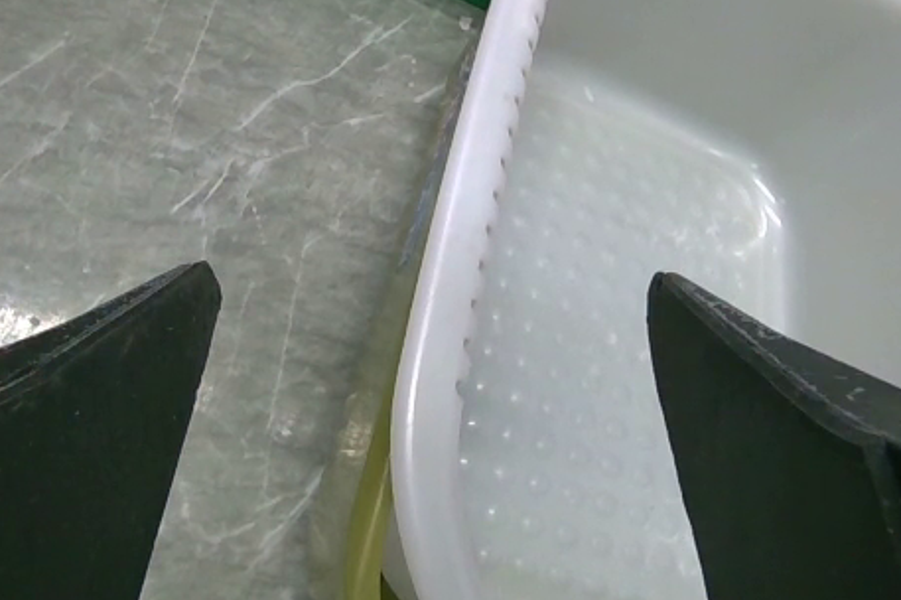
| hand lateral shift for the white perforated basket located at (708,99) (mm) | right: 147 |
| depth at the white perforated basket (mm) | 444 |
